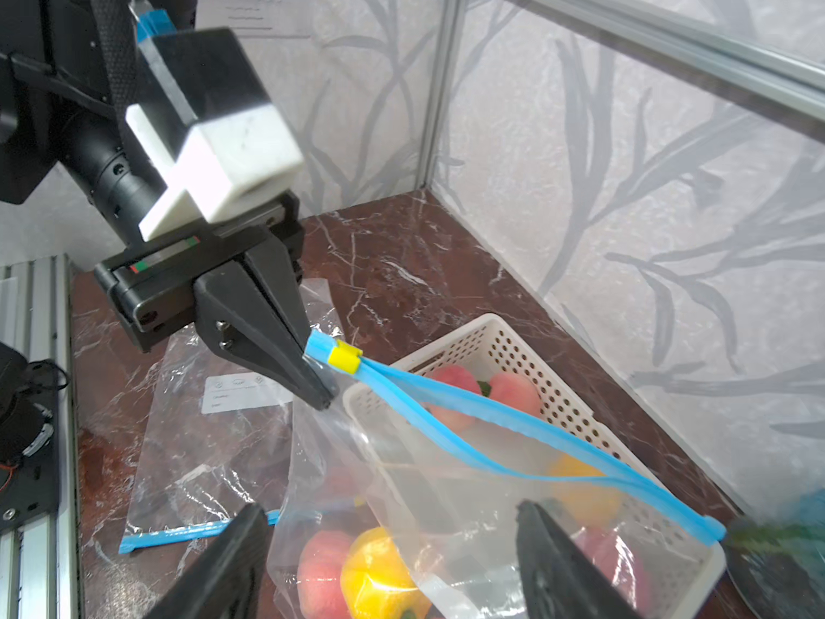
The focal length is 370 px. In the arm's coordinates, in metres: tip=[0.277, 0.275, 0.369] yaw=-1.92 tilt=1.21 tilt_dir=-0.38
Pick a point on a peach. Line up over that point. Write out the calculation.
Peach: pixel (515, 391)
Spot straight below the gripper: (359, 617)
Error right in the picture ≈ 0.188 m
Error up in the picture ≈ 0.223 m
Picture right, in the arm's axes = (cos(yaw), sin(yaw)) = (cos(-1.92), sin(-1.92)) = (-0.342, -0.940)
Picture up, in the arm's axes = (-sin(yaw), cos(yaw)) = (0.940, -0.342)
Move = error right × picture right + error up × picture up = 0.188 × (-0.342, -0.940) + 0.223 × (0.940, -0.342) = (0.145, -0.253) m
Target = tip + move = (0.277, 0.275) + (0.145, -0.253) = (0.422, 0.022) m
Length of the move = √(0.145² + (-0.253)²) = 0.292 m
Lined up before the move (within 0.02 m)? 0.292 ≥ 0.02, so no
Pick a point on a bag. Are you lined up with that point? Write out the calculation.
Bag: pixel (215, 447)
Spot straight below the gripper: (359, 617)
Error right in the picture ≈ -0.185 m
Error up in the picture ≈ 0.161 m
Picture right, in the arm's axes = (cos(yaw), sin(yaw)) = (cos(-1.92), sin(-1.92)) = (-0.342, -0.940)
Picture up, in the arm's axes = (-sin(yaw), cos(yaw)) = (0.940, -0.342)
Move = error right × picture right + error up × picture up = -0.185 × (-0.342, -0.940) + 0.161 × (0.940, -0.342) = (0.215, 0.119) m
Target = tip + move = (0.277, 0.275) + (0.215, 0.119) = (0.492, 0.394) m
Length of the move = √(0.215² + 0.119²) = 0.246 m
Lined up (within 0.02 m)? 0.246 ≥ 0.02, so no
